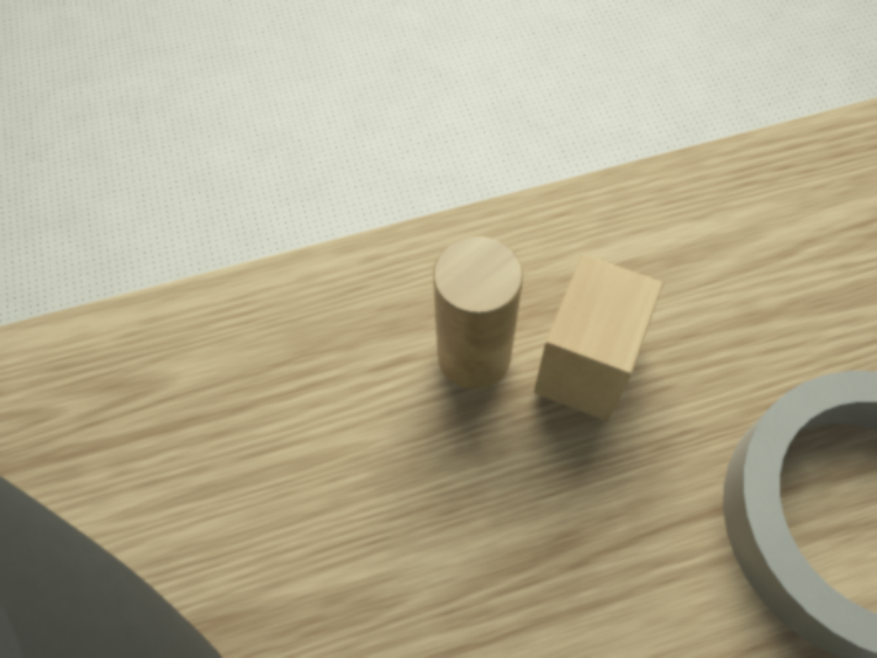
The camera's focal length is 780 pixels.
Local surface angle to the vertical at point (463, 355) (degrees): 0°
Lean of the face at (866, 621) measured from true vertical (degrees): 90°
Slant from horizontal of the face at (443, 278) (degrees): 1°
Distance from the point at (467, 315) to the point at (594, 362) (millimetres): 48 millimeters
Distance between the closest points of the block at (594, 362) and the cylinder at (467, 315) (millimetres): 13 millimeters
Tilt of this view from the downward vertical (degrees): 27°
